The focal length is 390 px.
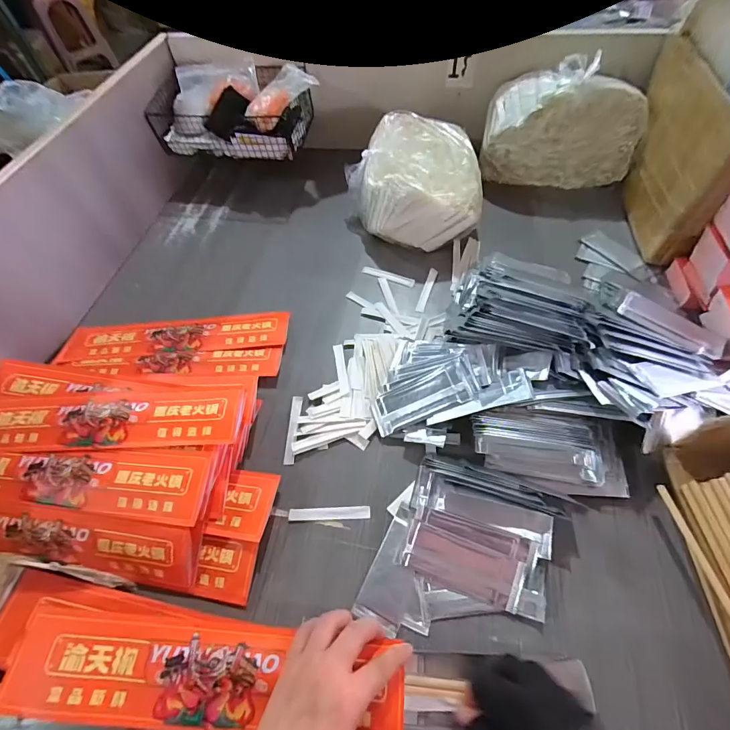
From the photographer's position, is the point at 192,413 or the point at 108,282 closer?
the point at 192,413

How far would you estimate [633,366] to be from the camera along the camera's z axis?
0.44 metres

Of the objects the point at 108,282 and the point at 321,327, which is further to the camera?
the point at 108,282

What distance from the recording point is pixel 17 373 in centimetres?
48.9

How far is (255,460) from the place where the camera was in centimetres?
48.5

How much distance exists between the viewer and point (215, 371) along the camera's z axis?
1.770 feet

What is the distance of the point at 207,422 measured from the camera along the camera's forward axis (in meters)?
0.44

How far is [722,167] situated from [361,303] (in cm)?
49.1

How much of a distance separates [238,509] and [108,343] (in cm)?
35.3

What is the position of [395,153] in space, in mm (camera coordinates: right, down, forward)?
(48, -334, 614)

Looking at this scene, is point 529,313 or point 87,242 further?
point 87,242

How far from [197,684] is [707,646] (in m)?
0.46

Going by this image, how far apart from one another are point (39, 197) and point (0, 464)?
1.181ft

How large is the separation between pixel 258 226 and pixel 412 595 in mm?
644

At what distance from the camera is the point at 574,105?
627 mm

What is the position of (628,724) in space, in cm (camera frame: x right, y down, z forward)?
(22.6, 30.8, 33.4)

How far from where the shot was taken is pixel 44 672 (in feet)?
1.08

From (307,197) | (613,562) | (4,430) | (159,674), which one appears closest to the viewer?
(159,674)

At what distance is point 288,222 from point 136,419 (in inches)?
17.69

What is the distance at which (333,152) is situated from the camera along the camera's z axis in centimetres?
76.9

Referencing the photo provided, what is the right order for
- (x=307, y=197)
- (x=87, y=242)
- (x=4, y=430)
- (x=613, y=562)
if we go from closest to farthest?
1. (x=613, y=562)
2. (x=4, y=430)
3. (x=87, y=242)
4. (x=307, y=197)

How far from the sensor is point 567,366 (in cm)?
44.6

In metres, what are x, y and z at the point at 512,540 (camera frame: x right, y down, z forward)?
(0.148, 0.176, 0.389)
